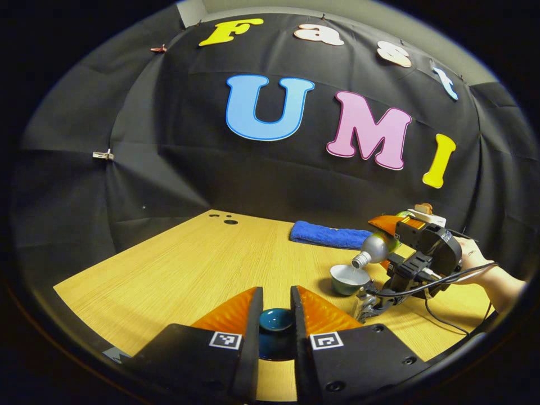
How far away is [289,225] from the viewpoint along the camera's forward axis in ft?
2.37

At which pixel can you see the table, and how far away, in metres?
(171,269), 0.282 metres

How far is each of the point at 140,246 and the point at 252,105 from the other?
63.2 cm

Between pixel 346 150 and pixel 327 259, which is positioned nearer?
pixel 327 259

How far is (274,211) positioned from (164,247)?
0.49 meters

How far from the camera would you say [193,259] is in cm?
34.5

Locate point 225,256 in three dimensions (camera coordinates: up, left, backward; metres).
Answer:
(-0.141, 0.105, -0.388)

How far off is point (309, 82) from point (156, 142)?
0.68m

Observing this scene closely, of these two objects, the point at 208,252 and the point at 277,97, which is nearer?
the point at 208,252

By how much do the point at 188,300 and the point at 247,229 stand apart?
404mm

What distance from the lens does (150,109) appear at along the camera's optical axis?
0.54 m

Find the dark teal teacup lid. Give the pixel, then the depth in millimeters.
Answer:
(276, 320), 101 millimeters

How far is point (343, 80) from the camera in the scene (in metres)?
0.53

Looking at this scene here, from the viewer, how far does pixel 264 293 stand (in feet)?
0.89

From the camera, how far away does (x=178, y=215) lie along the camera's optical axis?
0.72 metres

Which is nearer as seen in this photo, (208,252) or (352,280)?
(352,280)

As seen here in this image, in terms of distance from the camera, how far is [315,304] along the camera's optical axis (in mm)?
104

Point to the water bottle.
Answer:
[374,249]

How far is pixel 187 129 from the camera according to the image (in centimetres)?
61.4

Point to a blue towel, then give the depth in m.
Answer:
[328,234], 0.596 m

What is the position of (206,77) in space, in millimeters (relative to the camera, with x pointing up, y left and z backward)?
(598, 276, -534)
